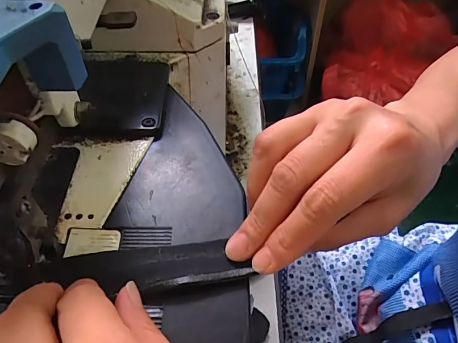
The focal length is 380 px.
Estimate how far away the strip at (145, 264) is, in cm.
19.8
